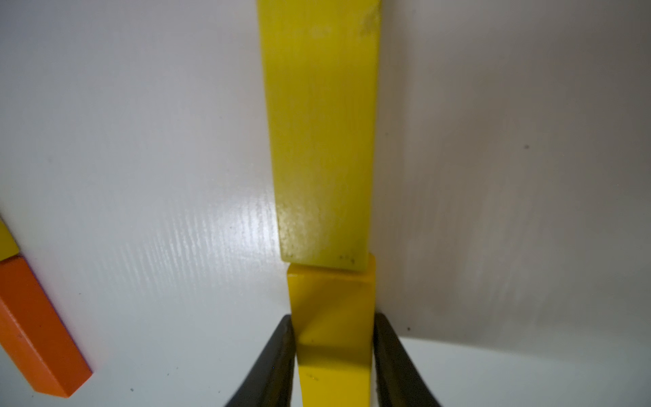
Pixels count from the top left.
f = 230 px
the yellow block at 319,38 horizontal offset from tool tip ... 0.3 cm left
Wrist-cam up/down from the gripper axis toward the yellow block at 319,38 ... Up
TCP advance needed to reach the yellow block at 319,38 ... 0.5 cm
